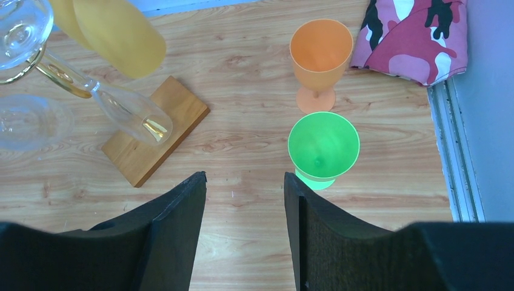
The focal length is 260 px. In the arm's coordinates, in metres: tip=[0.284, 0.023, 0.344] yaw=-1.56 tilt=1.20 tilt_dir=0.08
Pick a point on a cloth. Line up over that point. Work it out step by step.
Cloth: at (411, 45)
Where the gripper would land: (284, 214)
Gap right in the image: about 0.228 m
Gap up in the image: about 0.271 m
Image right, in the arm's axes = (cos(yaw), sin(yaw)) = (cos(-1.56), sin(-1.56)) = (0.011, -1.000)
Image up, in the arm's axes = (-sin(yaw), cos(yaw)) = (1.000, 0.011)
Move = gap right * image right + gap up * image up = 0.228 * (0.011, -1.000) + 0.271 * (1.000, 0.011) = (0.274, -0.225) m
Goal = tip + move = (0.284, 0.023) + (0.274, -0.225) = (0.558, -0.202) m
Distance to move = sqrt(0.274^2 + (-0.225)^2) = 0.355 m
Lined up to begin with (within 0.02 m)? 0.355 >= 0.02, so no
